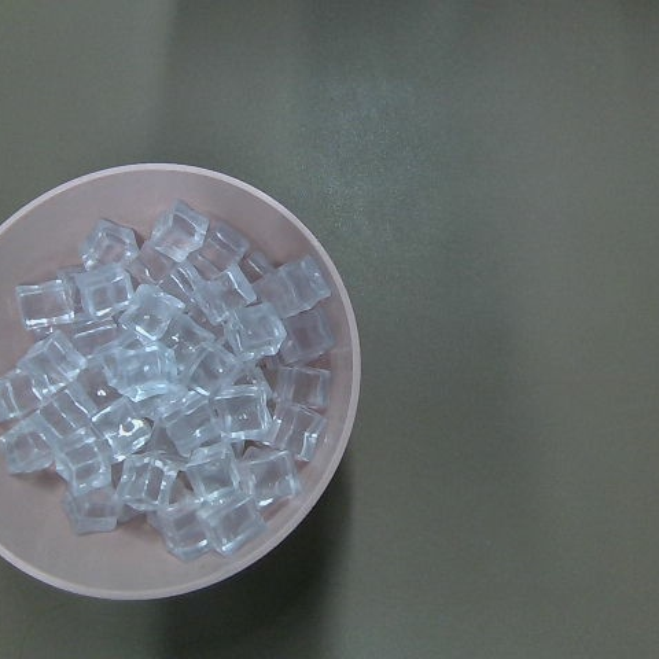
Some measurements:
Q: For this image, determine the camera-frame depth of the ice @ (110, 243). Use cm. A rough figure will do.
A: 34 centimeters
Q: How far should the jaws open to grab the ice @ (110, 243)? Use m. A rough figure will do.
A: 0.03 meters
